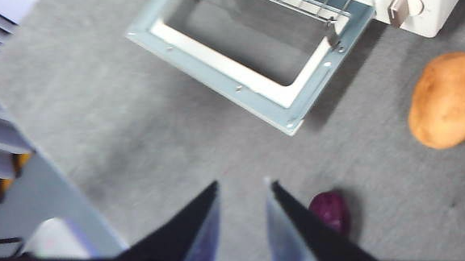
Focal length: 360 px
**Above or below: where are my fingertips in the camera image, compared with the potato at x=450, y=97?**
below

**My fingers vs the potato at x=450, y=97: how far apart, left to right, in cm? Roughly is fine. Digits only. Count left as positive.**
-18

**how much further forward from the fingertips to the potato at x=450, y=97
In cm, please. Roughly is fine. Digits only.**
19

